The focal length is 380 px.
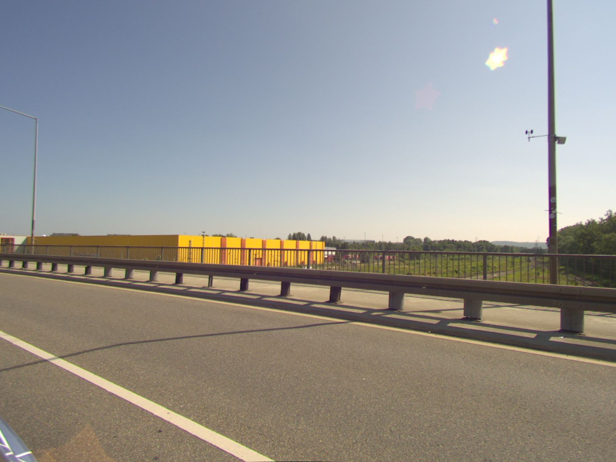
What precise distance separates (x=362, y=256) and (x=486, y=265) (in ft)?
10.3

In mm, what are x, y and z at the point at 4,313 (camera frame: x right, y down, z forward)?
(-6194, 1639, 7657)

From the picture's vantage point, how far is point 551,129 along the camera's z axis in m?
8.29

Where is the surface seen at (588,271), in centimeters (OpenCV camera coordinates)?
(542, 76, 758)

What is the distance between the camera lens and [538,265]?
26.4 feet

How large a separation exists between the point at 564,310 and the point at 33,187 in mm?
26444

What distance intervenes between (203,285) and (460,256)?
7.20 m

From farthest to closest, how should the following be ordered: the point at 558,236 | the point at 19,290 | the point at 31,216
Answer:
the point at 31,216, the point at 19,290, the point at 558,236

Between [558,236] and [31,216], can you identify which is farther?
[31,216]

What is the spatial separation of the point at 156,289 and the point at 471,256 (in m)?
8.30

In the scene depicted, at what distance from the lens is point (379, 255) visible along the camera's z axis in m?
10.2

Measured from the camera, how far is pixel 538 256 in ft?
26.7

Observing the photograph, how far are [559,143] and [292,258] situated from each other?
731 cm

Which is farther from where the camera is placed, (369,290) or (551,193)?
(551,193)

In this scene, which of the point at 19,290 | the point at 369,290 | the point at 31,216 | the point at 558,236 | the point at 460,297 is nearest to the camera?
the point at 460,297

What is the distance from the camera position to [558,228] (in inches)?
319

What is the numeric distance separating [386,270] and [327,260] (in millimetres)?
1789

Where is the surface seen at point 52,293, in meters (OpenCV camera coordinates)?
(-7.17, 1.72, 10.58)

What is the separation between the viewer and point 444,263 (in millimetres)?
9345

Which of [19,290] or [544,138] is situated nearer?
[544,138]

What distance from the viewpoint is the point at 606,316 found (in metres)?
5.03

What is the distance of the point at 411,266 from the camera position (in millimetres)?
9676

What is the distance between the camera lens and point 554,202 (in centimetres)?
815
